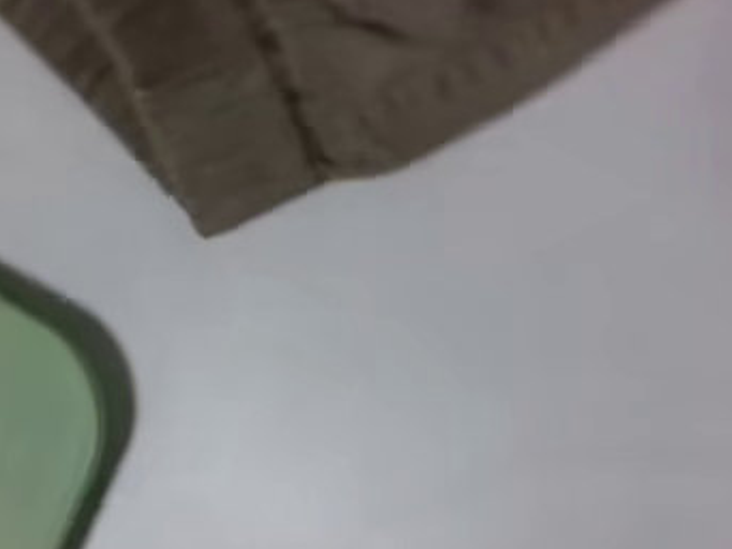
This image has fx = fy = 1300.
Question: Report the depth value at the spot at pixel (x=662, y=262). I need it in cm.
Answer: 36.5

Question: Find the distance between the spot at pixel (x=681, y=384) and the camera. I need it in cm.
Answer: 36.4

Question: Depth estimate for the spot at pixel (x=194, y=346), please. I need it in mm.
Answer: 396

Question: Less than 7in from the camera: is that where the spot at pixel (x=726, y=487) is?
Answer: No.

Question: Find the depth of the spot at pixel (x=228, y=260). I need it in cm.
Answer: 39.3

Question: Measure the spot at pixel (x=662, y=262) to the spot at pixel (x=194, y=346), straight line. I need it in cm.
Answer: 13.8

